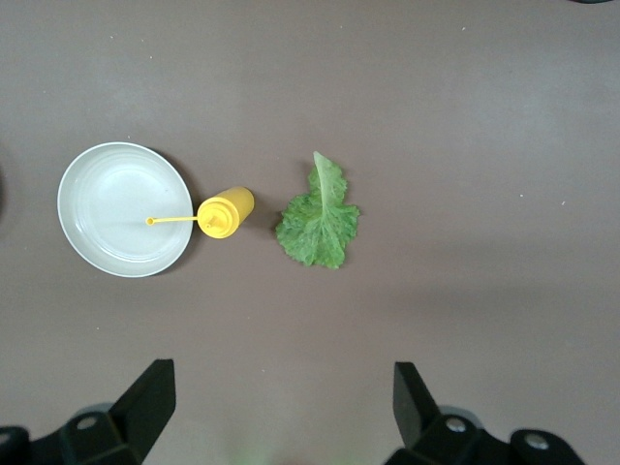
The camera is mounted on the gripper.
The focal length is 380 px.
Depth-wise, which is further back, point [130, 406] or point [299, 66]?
point [299, 66]

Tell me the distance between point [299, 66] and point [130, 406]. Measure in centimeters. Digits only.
49.6

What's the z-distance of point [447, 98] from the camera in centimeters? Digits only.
52.3

